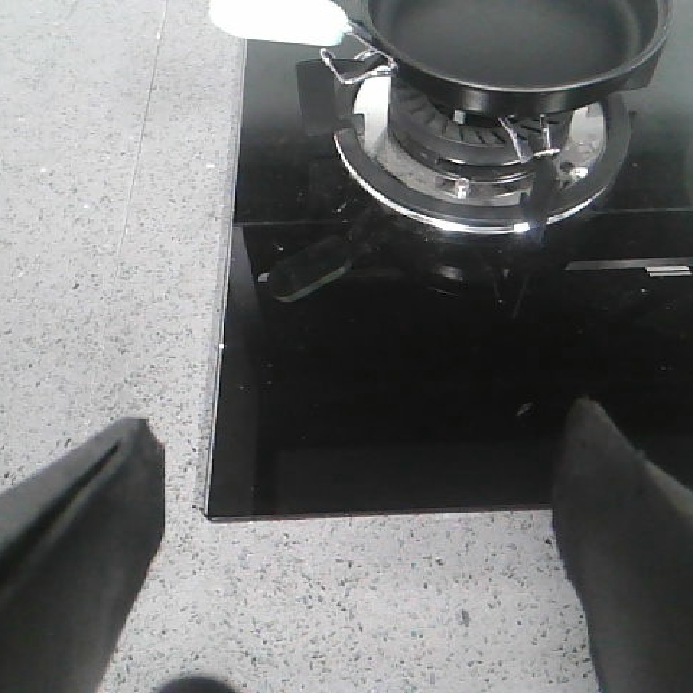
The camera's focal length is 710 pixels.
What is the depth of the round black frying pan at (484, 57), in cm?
34.7
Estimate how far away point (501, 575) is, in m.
0.297
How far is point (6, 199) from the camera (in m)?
0.411
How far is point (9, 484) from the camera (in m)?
0.319
